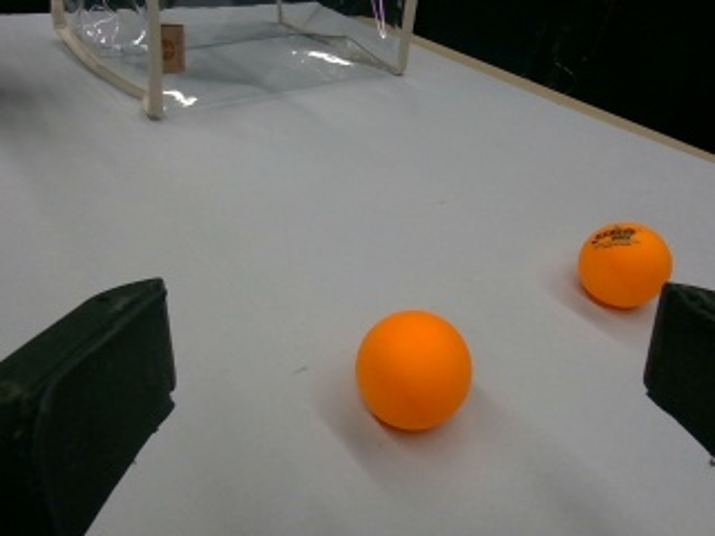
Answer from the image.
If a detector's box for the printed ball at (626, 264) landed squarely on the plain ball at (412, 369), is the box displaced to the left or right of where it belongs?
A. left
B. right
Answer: A. left
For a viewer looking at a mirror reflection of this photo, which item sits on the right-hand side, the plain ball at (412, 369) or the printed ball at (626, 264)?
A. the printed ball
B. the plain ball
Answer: B. the plain ball
